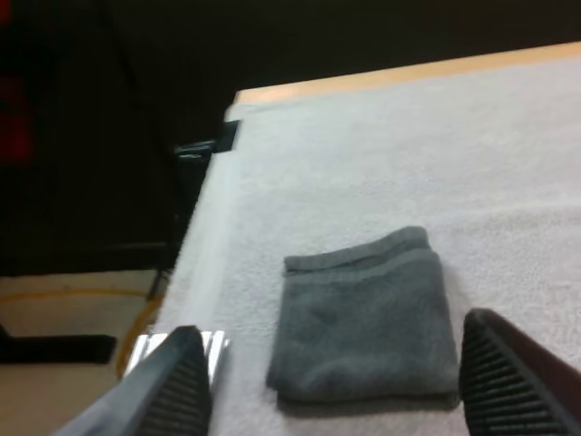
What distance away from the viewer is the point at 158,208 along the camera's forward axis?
56.50 inches

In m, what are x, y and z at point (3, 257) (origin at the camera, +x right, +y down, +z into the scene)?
(-0.888, 0.090, 1.658)

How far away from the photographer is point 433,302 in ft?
1.433

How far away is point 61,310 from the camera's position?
5.247 ft

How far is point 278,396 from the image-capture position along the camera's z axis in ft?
1.442

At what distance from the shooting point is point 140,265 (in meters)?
1.617

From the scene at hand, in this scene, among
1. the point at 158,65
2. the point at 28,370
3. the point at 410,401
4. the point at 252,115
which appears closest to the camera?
the point at 410,401

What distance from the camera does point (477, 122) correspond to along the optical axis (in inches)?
25.23

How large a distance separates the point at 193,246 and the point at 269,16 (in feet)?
1.885

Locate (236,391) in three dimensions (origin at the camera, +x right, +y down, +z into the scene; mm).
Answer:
(-53, 133, 449)

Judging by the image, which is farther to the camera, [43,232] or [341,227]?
[43,232]

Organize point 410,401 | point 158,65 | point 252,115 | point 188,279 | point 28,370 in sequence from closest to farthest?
1. point 410,401
2. point 188,279
3. point 252,115
4. point 158,65
5. point 28,370

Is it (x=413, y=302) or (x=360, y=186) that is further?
(x=360, y=186)

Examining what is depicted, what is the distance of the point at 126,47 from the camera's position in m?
1.090

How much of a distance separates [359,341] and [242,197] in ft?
0.836

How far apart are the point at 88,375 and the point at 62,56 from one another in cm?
78.4

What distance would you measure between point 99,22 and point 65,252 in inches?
30.55

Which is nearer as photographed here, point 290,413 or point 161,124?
point 290,413

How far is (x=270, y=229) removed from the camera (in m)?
0.581

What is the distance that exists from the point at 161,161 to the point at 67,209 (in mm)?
360

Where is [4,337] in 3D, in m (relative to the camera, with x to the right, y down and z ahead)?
(-0.811, 0.301, 1.521)

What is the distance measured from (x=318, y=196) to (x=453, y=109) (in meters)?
0.207

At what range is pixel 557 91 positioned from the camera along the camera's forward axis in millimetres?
652
